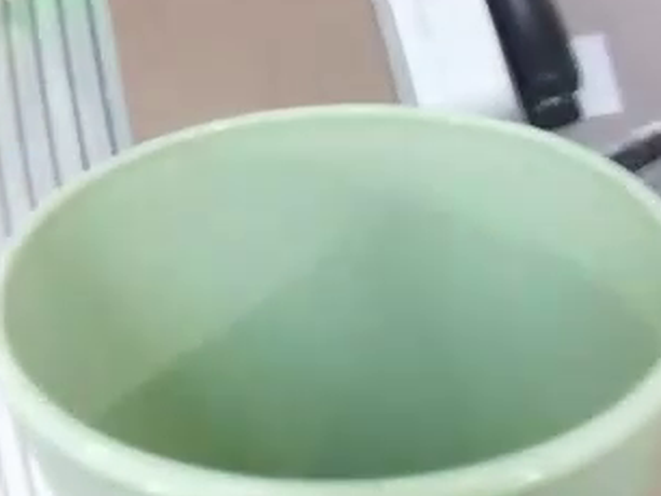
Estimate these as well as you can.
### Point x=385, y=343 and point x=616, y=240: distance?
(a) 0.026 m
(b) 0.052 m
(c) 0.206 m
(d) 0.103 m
b

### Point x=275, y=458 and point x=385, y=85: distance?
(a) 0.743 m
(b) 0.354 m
b

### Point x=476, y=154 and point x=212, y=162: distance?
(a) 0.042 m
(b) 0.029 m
a

